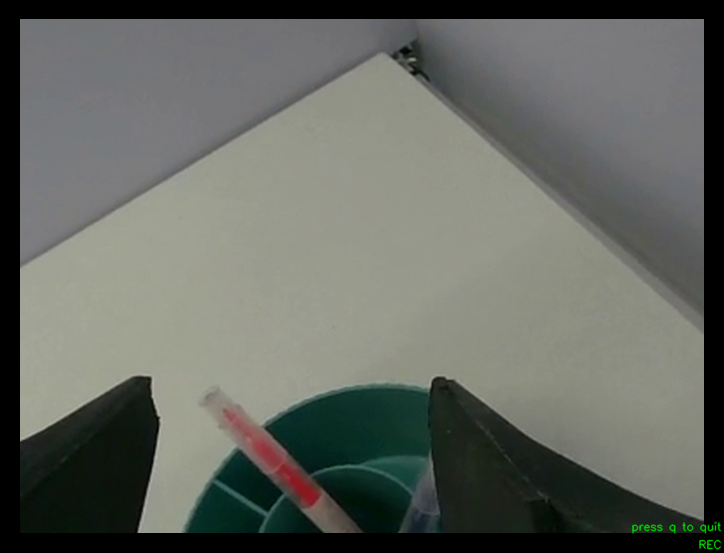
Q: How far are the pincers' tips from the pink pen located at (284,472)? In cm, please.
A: ~8.4 cm
